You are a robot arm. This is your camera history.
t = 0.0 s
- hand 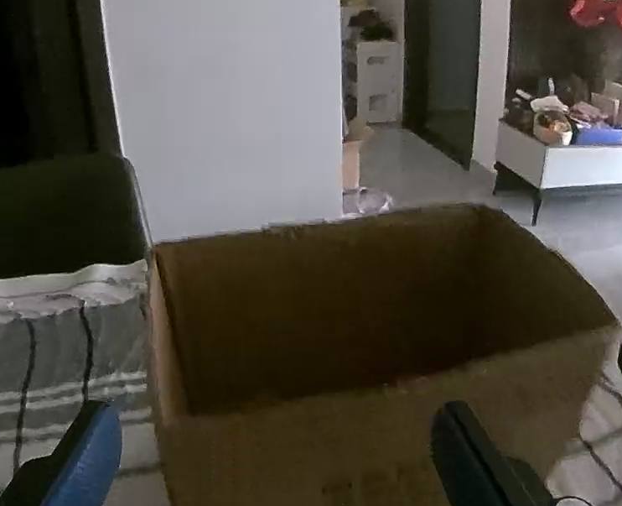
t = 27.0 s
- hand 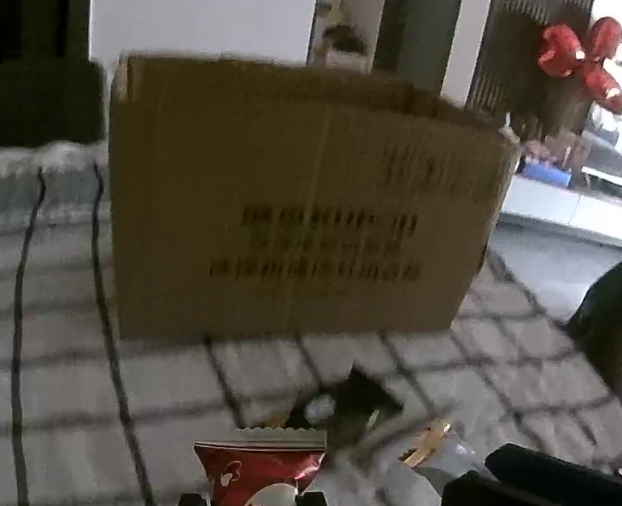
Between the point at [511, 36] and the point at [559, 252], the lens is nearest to the point at [511, 36].
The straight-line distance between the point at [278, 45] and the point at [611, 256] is 2.54 m.
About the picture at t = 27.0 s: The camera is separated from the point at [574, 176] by 2.42 m.
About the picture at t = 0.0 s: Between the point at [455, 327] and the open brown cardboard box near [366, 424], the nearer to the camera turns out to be the open brown cardboard box near [366, 424].
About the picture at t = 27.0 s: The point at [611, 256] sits 2.81 m from the camera.
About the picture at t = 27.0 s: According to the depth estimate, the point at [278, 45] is 1.33 m from the camera.
